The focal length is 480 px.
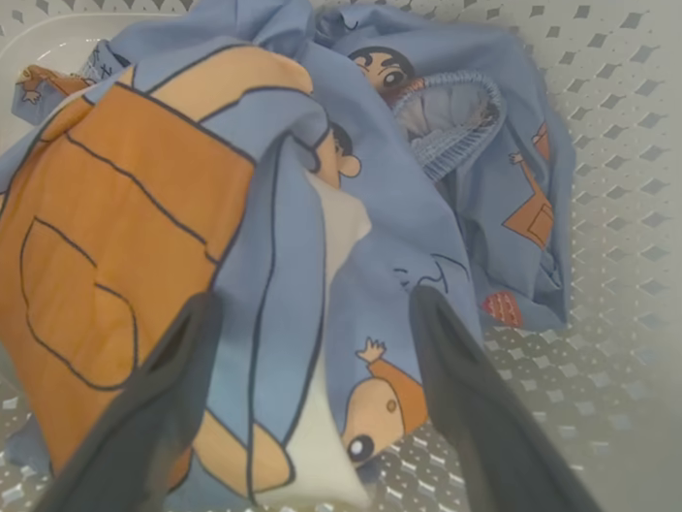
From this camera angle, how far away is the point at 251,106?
0.387 feet

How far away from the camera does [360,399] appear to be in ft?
0.41

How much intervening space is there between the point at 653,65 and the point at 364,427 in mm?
167

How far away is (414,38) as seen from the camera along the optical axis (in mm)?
198

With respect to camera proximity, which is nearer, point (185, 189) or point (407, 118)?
point (185, 189)

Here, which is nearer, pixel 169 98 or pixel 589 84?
pixel 169 98

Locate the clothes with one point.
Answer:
(291,200)

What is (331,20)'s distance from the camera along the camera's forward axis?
0.690 feet

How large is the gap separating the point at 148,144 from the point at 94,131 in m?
0.02

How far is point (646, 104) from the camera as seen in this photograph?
0.591 feet

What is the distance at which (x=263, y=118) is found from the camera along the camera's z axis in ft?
0.38

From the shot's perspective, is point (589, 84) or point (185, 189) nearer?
point (185, 189)

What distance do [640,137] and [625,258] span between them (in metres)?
0.05

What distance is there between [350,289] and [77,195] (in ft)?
0.25

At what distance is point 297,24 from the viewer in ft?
0.61

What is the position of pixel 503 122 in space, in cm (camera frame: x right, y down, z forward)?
(6.7, -5.5, 19.5)

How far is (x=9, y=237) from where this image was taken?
13.4cm

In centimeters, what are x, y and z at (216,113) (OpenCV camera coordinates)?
(-3.1, -3.6, 11.6)
